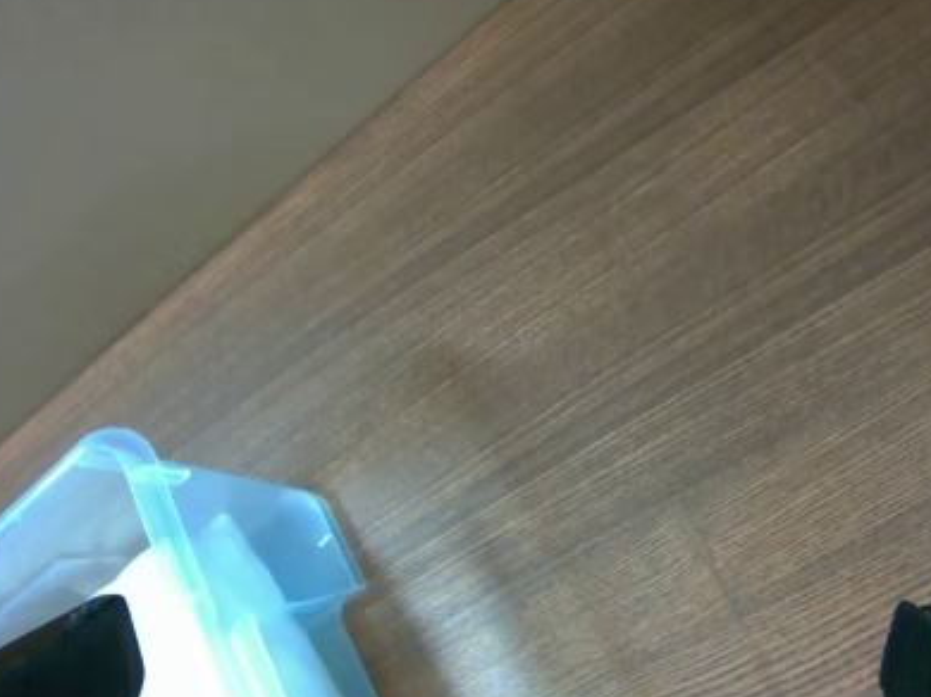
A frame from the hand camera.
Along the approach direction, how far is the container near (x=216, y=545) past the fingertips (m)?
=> 0.18
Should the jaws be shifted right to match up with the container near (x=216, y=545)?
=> no
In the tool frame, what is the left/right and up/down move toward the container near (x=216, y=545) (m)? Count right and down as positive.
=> -0.13, 0.13
